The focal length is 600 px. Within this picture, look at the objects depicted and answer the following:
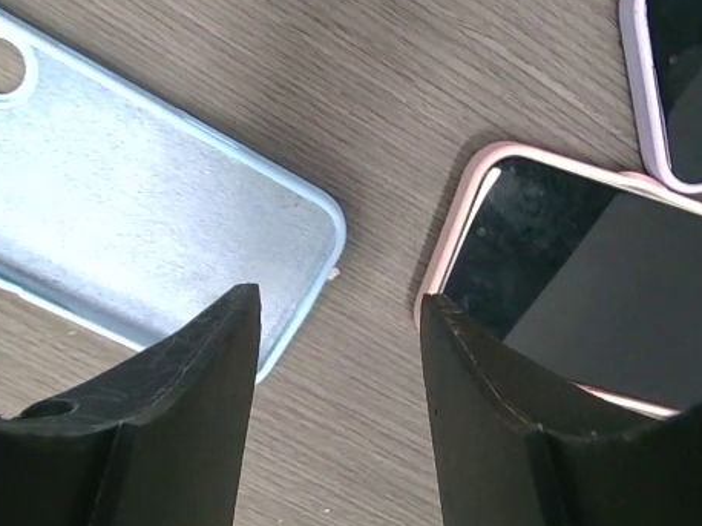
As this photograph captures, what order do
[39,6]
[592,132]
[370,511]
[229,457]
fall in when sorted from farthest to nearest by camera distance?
[370,511], [592,132], [39,6], [229,457]

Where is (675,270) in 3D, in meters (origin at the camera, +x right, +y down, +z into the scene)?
(0.109, 0.003, 0.201)

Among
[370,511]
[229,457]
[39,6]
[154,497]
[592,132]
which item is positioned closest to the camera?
[154,497]

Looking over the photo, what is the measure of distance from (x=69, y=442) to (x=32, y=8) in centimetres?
16.7

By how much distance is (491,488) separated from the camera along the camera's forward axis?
0.081 meters

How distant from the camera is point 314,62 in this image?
18.3cm

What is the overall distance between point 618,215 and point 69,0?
18.2cm

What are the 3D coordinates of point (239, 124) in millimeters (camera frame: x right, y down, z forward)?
(-35, -44, 188)

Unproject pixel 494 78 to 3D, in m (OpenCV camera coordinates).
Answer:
(0.046, -0.059, 0.189)

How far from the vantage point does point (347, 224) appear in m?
0.201

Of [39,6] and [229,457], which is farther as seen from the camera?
[39,6]

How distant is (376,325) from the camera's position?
0.212m

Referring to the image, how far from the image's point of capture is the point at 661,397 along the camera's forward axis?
217mm

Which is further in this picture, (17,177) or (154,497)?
(17,177)

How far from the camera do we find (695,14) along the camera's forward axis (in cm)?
17.5

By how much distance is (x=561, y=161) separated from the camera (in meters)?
0.187

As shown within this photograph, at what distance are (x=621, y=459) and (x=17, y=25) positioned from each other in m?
0.192

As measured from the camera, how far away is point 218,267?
7.93 inches

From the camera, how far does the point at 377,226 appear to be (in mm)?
201

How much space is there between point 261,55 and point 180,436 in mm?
132

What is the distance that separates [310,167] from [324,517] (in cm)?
13.6

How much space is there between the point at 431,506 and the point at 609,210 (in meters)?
0.132

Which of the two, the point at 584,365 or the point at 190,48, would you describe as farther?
the point at 584,365
